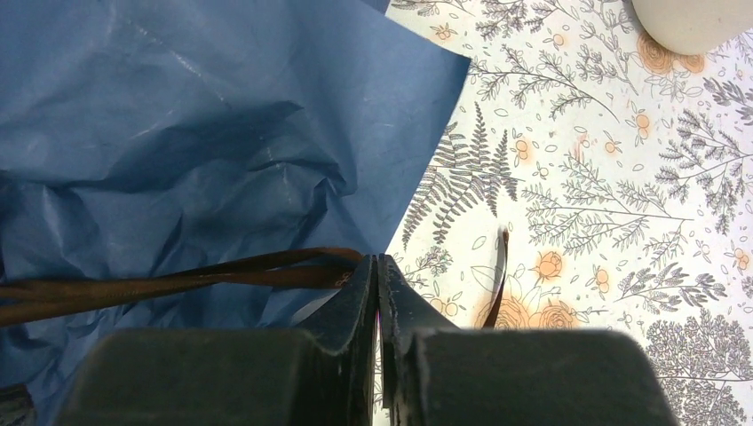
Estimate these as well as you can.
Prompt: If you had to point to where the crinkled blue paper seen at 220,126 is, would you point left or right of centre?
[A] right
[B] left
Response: B

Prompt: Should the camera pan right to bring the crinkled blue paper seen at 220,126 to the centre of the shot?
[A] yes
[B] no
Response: B

